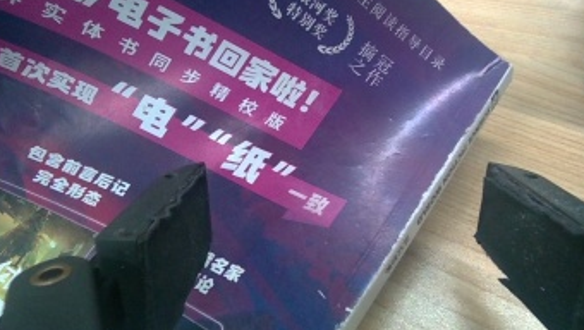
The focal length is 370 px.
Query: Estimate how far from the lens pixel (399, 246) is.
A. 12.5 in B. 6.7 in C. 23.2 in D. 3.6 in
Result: D
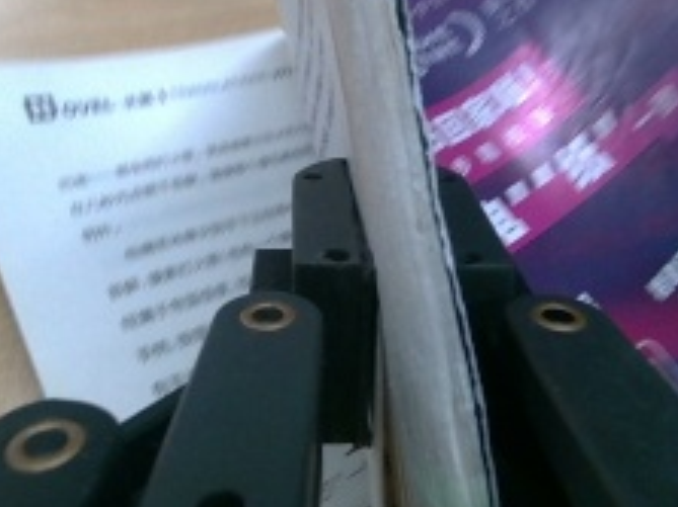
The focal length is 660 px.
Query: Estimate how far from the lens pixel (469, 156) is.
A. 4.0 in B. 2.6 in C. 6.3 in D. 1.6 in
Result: C
